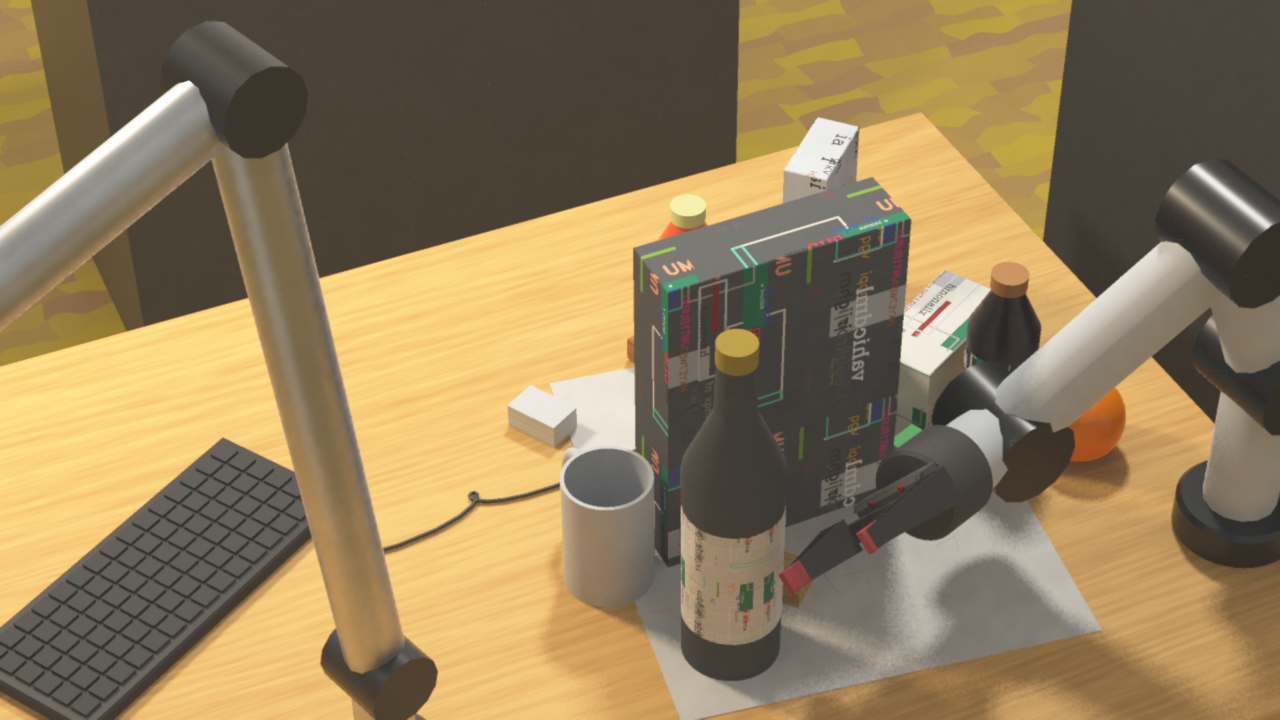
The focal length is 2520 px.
depth reading for the keyboard at (153, 586)	1.96 metres.
range the keyboard at (153, 586) to the block at (542, 416)	0.35 metres.
farther of the block at (542, 416) and the bottle at (733, 526)	The block.
depth to the box at (806, 328)	1.89 metres.
camera-to-point at (777, 310) distance	1.87 metres.
range to the point at (855, 200)	1.89 metres.
